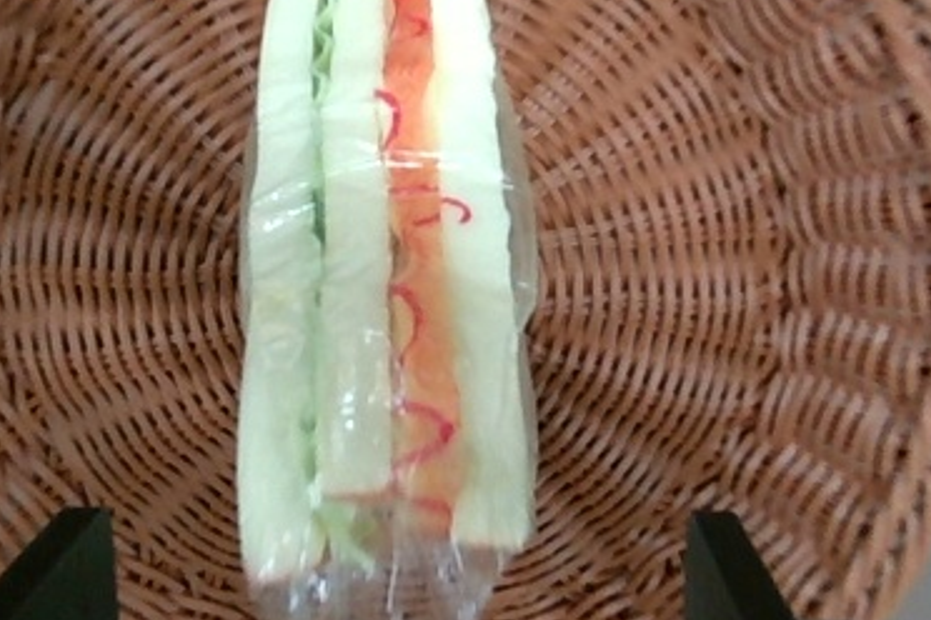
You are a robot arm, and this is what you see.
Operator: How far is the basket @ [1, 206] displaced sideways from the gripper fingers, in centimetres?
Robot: left 11.7 cm
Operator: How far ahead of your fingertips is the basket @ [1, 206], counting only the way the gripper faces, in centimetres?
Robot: approx. 10.8 cm
